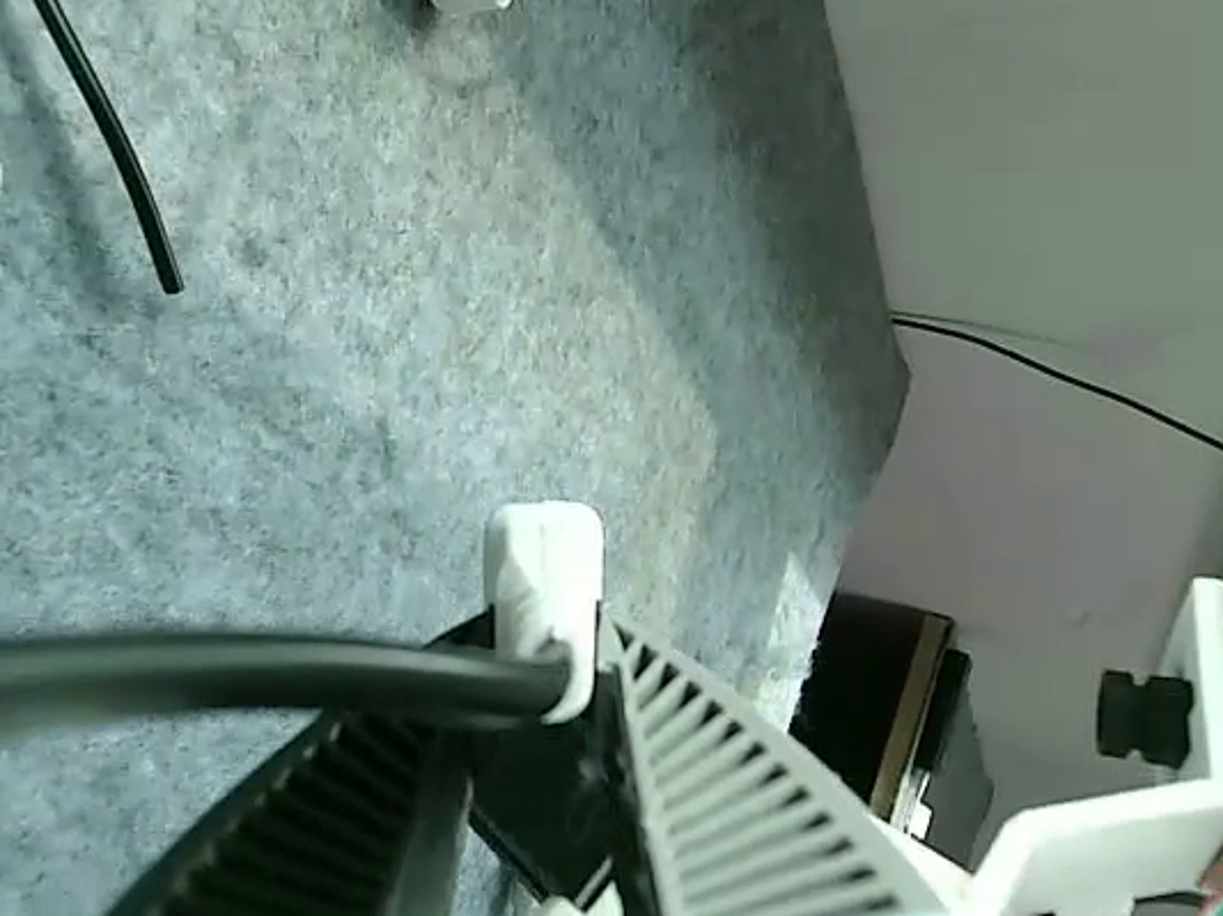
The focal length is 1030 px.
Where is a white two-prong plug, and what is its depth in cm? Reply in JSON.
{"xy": [547, 577], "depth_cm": 11.6}
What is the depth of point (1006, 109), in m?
0.458
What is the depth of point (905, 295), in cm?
61.5
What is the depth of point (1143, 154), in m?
0.445
